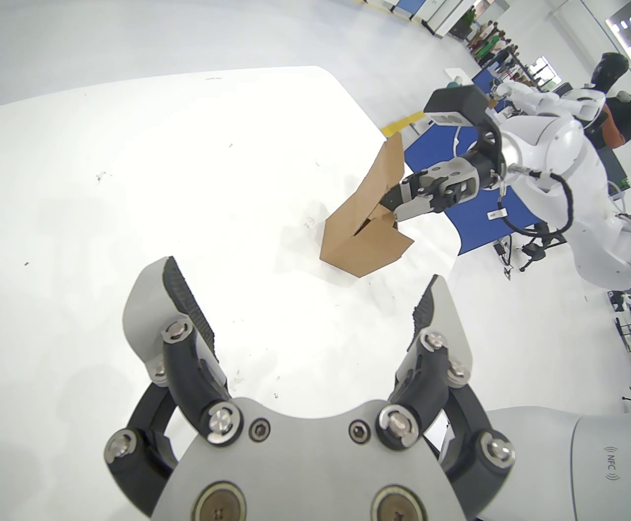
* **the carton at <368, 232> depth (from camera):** 29.7 centimeters
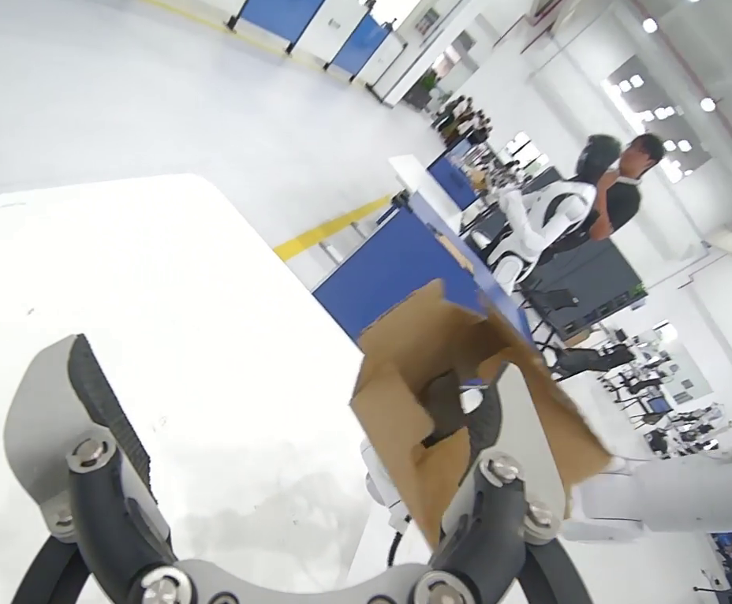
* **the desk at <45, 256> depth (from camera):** 36.2 centimeters
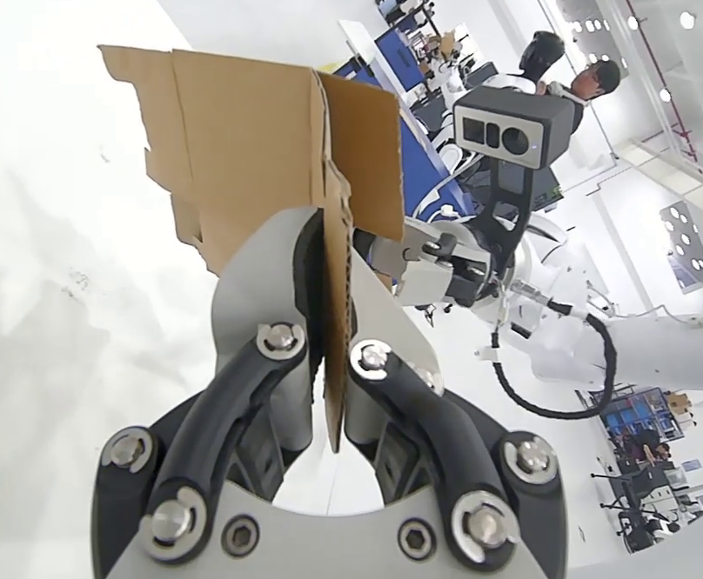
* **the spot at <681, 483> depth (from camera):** 584.7 centimeters
